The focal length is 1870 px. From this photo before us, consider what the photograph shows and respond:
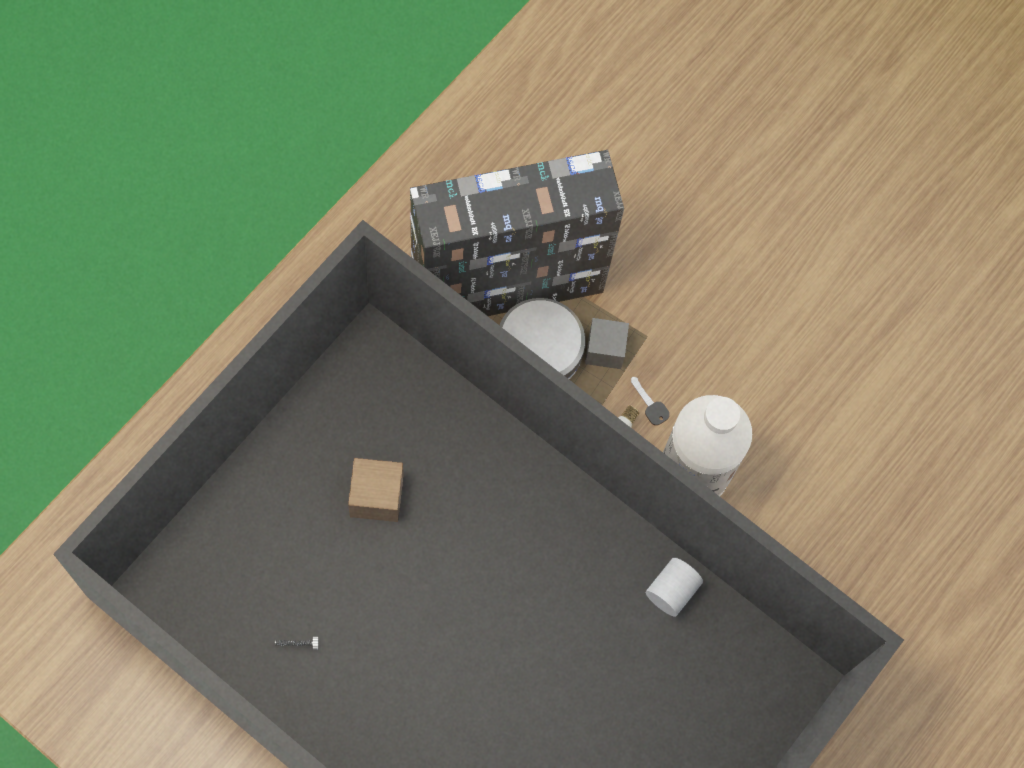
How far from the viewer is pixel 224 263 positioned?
2683 mm

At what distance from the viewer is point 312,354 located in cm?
178.8

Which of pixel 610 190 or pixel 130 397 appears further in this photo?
pixel 130 397

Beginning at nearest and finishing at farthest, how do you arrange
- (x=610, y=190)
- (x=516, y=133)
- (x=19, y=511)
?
(x=610, y=190) < (x=516, y=133) < (x=19, y=511)

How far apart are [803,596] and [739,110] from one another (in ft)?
1.803

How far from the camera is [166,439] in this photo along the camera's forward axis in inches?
63.30

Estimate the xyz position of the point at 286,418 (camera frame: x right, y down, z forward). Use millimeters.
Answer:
(-216, 33, 1793)

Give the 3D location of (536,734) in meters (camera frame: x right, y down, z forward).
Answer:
(0.022, 0.320, 1.708)

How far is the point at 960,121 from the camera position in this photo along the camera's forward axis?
1.932 m

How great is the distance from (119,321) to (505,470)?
1.036 meters

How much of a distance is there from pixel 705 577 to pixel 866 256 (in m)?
0.374

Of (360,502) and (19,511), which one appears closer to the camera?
(360,502)

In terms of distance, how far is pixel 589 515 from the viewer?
69.92 inches

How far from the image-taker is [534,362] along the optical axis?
164.6cm

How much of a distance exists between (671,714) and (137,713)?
48.7 centimetres

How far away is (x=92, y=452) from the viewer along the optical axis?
258.5cm

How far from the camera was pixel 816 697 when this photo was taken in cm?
173.0
